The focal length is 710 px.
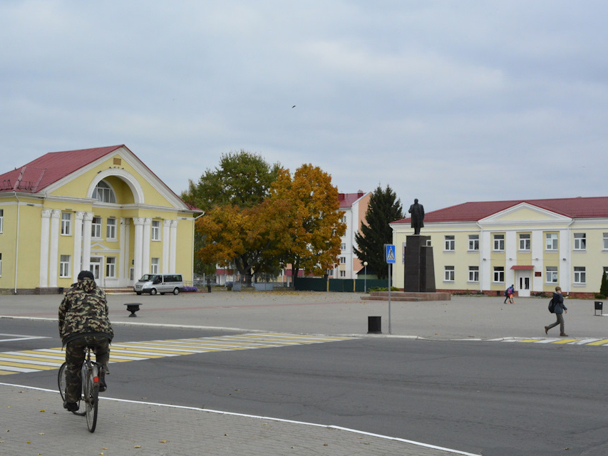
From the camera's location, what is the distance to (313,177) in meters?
77.6

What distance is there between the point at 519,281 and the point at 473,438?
219 feet

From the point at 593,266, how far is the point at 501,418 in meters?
63.7

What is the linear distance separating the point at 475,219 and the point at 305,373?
6377cm

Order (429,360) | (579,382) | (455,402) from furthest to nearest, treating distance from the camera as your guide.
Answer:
(429,360) > (579,382) > (455,402)

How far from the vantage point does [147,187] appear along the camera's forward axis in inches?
2582

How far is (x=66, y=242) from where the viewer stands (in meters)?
58.9

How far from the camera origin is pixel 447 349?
18.5 meters

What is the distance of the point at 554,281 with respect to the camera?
69651 mm

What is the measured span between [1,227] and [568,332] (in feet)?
152

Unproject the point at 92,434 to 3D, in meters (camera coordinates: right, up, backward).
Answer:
(-2.32, -2.27, -7.80)

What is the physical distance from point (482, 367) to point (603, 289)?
55685 millimetres

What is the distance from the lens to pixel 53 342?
19323mm

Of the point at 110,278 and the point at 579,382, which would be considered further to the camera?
the point at 110,278

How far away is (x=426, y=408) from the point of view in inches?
387

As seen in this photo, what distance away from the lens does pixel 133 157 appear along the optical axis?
63648mm

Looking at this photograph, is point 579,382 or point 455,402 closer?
point 455,402

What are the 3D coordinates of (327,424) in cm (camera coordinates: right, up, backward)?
(29, -240, -871)

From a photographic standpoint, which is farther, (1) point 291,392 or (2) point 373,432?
(1) point 291,392

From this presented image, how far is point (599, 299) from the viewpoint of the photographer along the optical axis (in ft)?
209

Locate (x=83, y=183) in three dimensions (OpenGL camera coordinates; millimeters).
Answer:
(-18470, 3737, -59809)

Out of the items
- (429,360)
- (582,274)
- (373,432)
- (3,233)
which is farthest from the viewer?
(582,274)

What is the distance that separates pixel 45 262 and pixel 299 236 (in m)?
27.6
